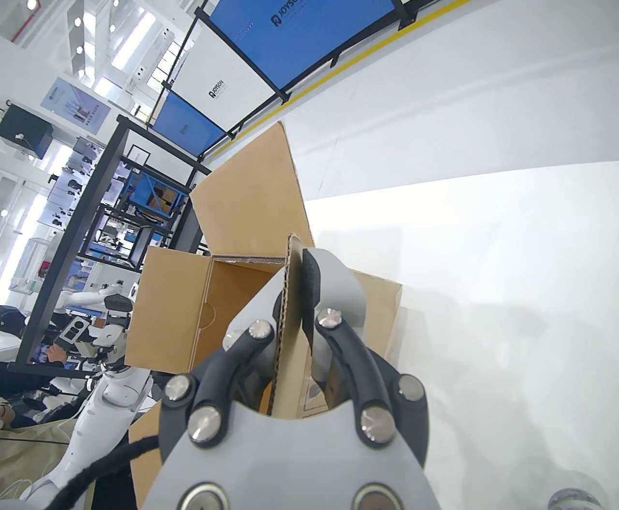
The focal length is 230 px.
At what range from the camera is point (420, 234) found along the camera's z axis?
0.360 metres

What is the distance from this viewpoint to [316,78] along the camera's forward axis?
2267mm

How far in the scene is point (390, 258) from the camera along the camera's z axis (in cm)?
38.4

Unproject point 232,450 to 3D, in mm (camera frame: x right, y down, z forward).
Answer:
(-16, 52, 62)

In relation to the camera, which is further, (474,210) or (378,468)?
(474,210)

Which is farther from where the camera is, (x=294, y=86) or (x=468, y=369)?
(x=294, y=86)

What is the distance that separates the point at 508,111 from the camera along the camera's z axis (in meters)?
0.899

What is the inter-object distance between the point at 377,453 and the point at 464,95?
1.587 metres

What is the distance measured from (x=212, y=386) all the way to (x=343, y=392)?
0.126 ft

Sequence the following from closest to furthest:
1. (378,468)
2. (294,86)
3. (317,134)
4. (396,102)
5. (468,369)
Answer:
(378,468), (468,369), (396,102), (317,134), (294,86)

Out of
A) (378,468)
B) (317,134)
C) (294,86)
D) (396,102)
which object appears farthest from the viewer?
(294,86)

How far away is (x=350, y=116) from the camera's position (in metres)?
1.691

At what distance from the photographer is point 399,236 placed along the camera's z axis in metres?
0.387

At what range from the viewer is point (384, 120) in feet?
4.661

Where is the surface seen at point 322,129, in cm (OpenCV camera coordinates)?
(22.6, -107.0, 189.9)

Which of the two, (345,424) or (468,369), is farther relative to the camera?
(468,369)

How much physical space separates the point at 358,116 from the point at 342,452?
6.386 ft

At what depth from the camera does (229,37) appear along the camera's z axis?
213.9cm

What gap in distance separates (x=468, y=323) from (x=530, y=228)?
0.460 ft

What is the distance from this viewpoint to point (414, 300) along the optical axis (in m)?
0.336

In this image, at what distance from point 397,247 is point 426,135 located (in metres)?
1.126

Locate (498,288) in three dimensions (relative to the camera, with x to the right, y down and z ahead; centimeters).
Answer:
(24.9, 3.7, 26.8)

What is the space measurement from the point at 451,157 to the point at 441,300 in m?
1.035
